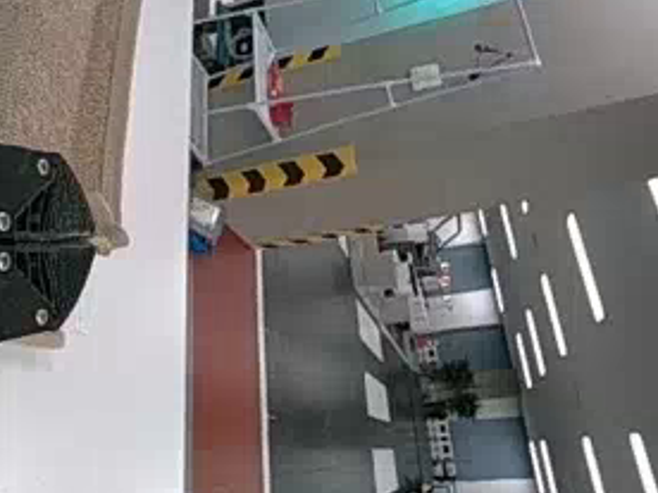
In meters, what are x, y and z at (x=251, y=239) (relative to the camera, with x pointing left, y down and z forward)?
(0.468, -0.043, 3.058)

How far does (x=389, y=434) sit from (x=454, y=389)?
7049 millimetres

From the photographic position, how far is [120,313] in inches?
17.37

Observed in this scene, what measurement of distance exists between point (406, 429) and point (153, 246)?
35.105 feet

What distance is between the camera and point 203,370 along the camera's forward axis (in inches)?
92.58

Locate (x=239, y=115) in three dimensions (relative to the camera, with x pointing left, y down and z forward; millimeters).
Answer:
(452, -658, 2552)

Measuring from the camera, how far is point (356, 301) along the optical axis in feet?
23.825

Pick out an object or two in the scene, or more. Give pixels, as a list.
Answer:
- towel [10, 55]

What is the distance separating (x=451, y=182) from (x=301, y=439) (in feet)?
7.091

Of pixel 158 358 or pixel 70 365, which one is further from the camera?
pixel 158 358

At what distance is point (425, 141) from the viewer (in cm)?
230.7

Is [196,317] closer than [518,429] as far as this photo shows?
Yes

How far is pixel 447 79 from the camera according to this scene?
237.6 cm

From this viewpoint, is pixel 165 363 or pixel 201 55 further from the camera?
pixel 201 55

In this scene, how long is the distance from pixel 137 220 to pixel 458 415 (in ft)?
50.018

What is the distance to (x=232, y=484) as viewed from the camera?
2.449 metres

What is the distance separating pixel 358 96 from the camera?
2.460 metres

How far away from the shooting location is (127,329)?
1.467 ft
